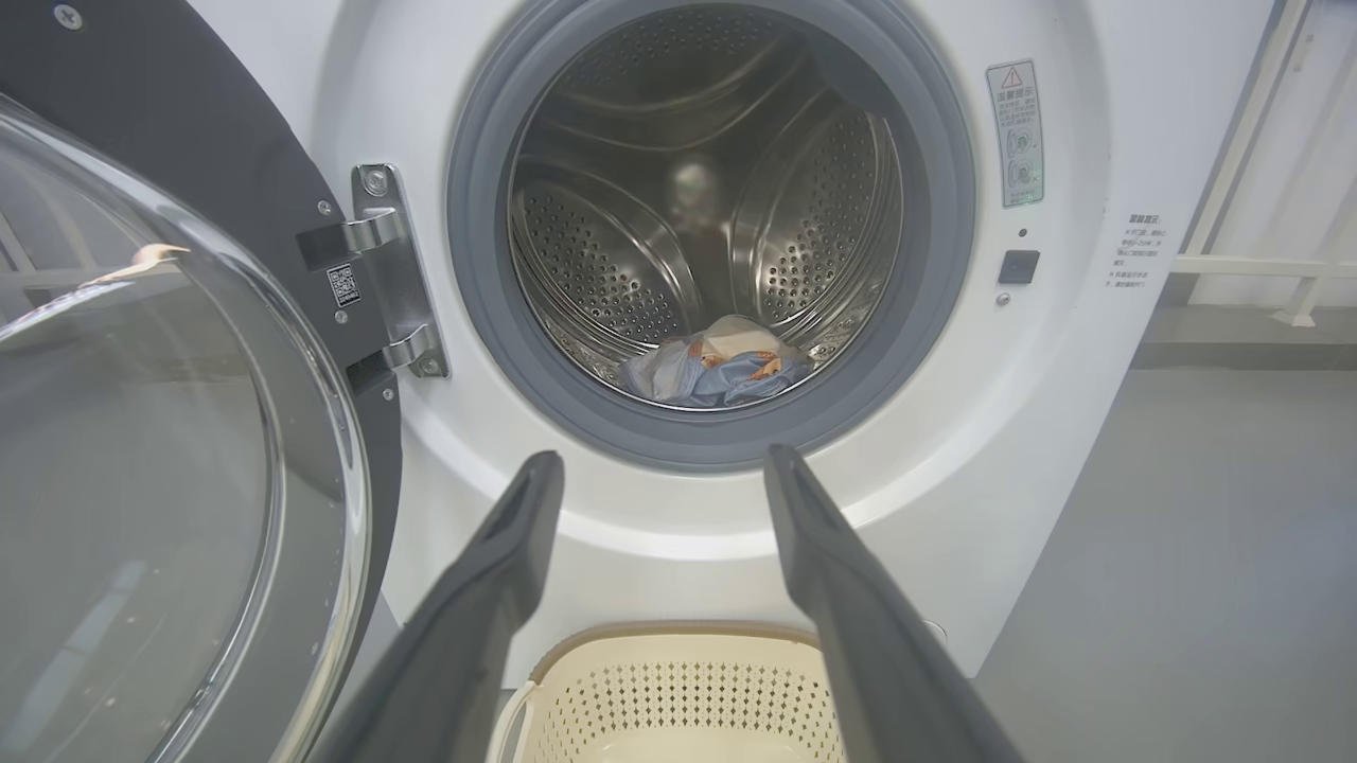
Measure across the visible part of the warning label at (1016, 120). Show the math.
Physical size ≈ 8.1 cm
Edge pixels: (1009, 64), (1027, 203)
Size in pixels = √((1027 − 1009)² + (203 − 64)²) = 140 px
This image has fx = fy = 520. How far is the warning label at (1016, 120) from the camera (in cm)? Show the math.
Distance from the camera = focal length × physical size / size in pixels = 520 × 8.1 / 140 = 30.1 cm
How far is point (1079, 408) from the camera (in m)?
0.360
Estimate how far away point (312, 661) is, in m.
0.202
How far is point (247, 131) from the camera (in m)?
0.217
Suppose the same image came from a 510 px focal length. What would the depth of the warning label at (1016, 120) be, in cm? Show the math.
Distance from the camera = focal length × physical size / size in pixels = 510 × 8.1 / 140 = 29.5 cm
